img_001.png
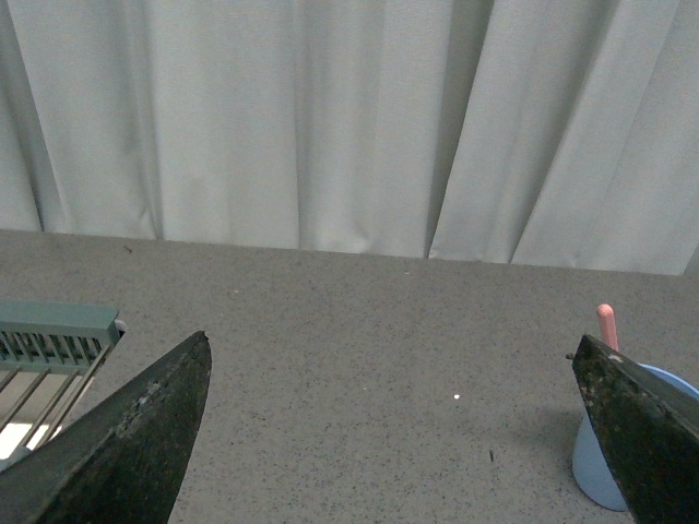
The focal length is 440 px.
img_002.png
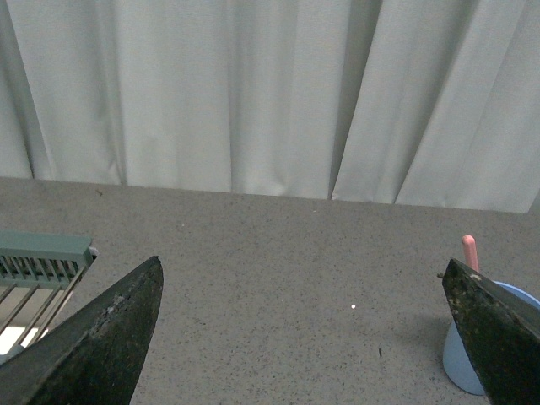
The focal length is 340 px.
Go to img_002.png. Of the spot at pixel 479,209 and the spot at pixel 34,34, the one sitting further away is the spot at pixel 479,209.
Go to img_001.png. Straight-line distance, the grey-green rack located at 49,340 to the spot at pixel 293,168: 35.3 centimetres.
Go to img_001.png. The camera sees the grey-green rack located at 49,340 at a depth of 47.3 centimetres.
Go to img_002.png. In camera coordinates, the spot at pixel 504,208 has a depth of 65.9 centimetres.
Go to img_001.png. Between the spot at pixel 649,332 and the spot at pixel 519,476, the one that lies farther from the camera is the spot at pixel 649,332.
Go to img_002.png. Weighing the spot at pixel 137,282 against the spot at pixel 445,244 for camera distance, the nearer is the spot at pixel 137,282.
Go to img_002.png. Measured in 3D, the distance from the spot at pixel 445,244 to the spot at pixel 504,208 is 20.0 centimetres.
